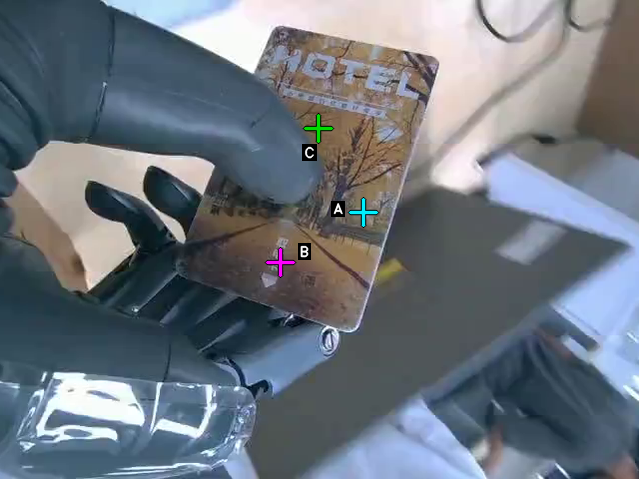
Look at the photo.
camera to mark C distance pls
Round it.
About 13 cm.
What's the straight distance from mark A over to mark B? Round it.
About 3 cm.
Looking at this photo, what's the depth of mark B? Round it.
About 13 cm.
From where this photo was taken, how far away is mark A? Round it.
About 13 cm.
